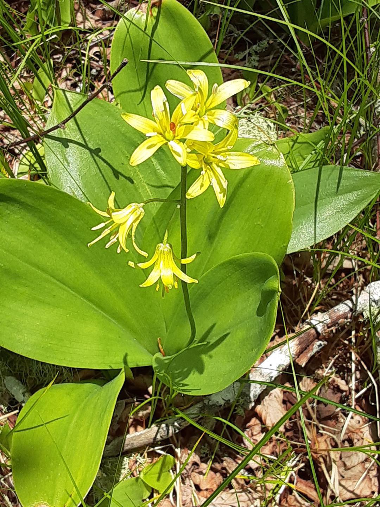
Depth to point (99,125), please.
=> Roughly 0.625 metres
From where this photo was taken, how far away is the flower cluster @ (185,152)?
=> Roughly 0.446 metres
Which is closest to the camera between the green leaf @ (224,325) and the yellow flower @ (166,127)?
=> The yellow flower
